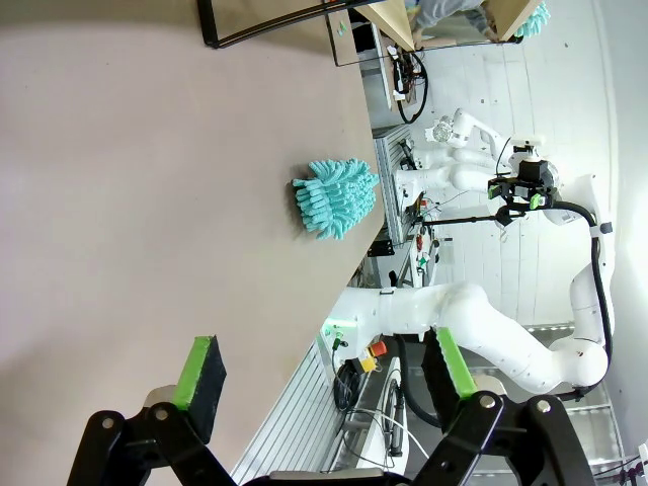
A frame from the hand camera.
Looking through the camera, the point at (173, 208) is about 28 cm away.
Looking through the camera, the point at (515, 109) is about 281 cm away.
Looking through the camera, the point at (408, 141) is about 231 cm away.
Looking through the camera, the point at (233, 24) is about 36 cm away.
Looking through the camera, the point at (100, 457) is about 7 cm away.
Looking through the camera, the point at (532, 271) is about 346 cm away.
